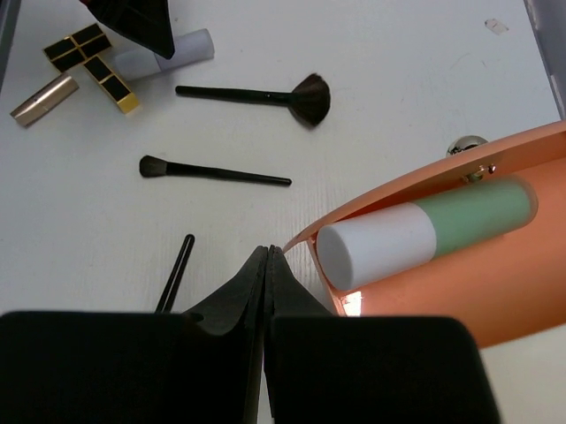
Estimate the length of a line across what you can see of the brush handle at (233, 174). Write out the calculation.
Actual size ≈ 14.0 cm
Endpoints: (167, 168), (291, 180)
Size in pixels = √((291 − 167)² + (180 − 168)²) = 125 px
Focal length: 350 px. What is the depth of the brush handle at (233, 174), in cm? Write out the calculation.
Distance from the camera = focal length × actual size / size in pixels = 350 × 14.0 / 125 = 39.2 cm
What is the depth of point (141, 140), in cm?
40.6
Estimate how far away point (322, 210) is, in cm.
38.8
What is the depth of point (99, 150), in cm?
40.1
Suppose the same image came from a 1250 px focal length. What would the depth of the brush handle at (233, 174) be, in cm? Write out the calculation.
Distance from the camera = focal length × actual size / size in pixels = 1250 × 14.0 / 125 = 140.0 cm
